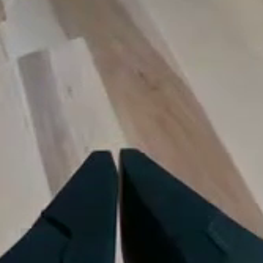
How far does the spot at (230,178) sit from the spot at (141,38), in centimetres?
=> around 10.7 cm
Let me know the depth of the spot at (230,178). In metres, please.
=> around 0.248 m
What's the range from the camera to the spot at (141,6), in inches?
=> around 12.9 in
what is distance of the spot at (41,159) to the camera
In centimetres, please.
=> around 26.7 cm
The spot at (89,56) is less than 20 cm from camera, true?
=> no
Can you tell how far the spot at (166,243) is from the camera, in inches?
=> around 2.7 in
